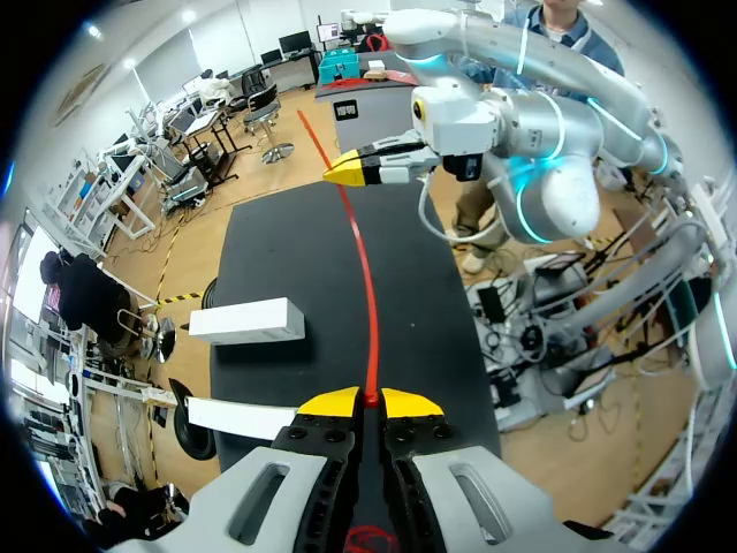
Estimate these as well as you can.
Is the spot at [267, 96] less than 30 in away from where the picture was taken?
No.
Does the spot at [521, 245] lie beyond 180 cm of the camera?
No.
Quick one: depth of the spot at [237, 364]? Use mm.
It's 528 mm away.
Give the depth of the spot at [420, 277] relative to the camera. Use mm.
The spot at [420, 277] sits about 596 mm away.
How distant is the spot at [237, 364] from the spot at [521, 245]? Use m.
Just about 1.717 m.
